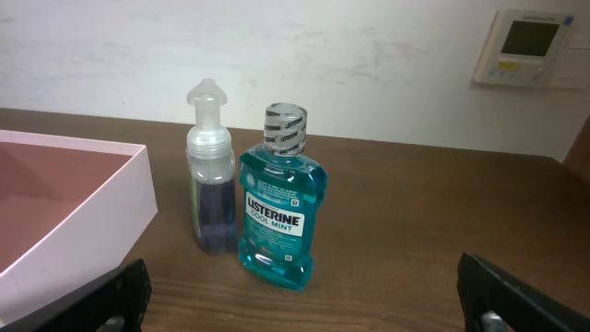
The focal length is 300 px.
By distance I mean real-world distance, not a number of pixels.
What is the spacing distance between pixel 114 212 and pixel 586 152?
780mm

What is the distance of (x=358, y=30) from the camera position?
20.47 inches

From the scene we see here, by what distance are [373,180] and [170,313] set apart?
1.123 feet

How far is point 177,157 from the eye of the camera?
0.489 metres

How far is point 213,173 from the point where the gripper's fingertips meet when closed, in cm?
19.9

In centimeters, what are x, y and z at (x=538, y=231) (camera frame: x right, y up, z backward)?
(33.6, -9.1, -40.3)

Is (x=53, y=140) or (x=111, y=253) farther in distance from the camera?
(x=53, y=140)

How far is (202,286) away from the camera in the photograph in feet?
0.934

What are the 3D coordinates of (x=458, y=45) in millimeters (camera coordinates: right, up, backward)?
(290, 208, -517)

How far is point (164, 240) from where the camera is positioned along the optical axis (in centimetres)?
33.1

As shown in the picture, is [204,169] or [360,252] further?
[360,252]

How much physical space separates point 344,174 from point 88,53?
0.529m

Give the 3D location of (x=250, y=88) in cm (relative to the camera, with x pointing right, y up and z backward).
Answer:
(-8.2, 14.9, -58.6)

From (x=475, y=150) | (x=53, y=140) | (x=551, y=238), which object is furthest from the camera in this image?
(x=475, y=150)

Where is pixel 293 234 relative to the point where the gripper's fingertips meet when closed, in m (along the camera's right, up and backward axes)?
(0.001, -0.024, -0.157)

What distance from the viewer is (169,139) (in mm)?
539

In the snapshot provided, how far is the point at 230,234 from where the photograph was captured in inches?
12.55

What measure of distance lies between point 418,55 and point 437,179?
0.222 m

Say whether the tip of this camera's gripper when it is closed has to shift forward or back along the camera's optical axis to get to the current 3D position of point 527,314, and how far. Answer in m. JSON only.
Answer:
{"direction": "back", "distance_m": 0.029}

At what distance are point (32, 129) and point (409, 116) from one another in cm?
69.9

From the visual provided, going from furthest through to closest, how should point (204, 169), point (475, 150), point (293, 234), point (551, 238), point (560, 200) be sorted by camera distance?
point (475, 150) → point (560, 200) → point (551, 238) → point (204, 169) → point (293, 234)

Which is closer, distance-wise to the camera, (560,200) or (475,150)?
(560,200)

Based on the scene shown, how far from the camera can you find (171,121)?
0.627m

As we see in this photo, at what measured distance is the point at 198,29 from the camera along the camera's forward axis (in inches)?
21.11

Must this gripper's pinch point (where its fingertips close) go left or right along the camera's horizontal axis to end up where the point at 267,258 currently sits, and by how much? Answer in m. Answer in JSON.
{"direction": "left", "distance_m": 0.022}

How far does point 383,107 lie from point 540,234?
0.321 metres

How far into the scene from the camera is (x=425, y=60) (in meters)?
0.534
